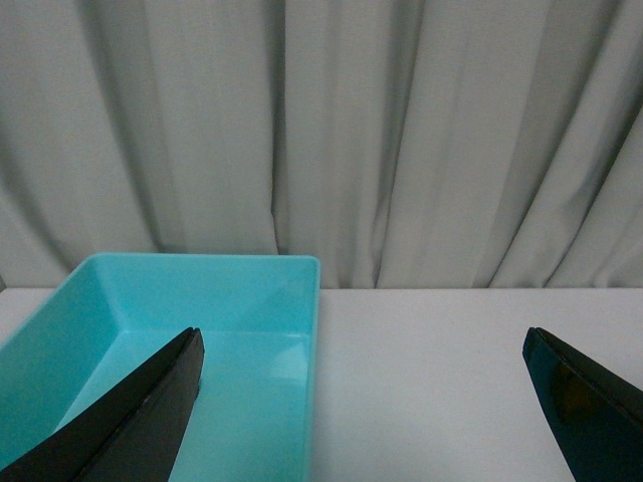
The lateral offset of the turquoise bin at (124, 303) from the gripper fingertips is 22.7 cm to the left.
For the fingertips to be even with the turquoise bin, the arm must advance 27.5 cm.
